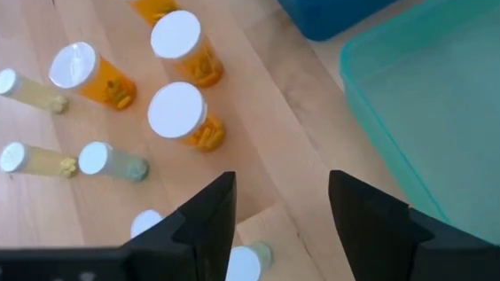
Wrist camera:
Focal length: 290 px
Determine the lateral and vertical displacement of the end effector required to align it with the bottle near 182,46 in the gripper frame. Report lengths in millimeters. left 69 millimetres and up 43 millimetres
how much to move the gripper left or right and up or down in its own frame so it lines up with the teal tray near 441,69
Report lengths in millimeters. right 143 millimetres and up 25 millimetres
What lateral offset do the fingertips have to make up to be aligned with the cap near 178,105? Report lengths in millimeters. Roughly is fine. left 68 millimetres
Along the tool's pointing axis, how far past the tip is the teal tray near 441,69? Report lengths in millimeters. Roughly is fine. 146 millimetres
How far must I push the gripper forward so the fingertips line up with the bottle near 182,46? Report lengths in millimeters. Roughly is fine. 136 millimetres
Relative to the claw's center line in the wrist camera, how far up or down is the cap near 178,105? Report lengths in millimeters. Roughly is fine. up 4 millimetres
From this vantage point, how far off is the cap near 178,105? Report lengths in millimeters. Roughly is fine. 206 millimetres
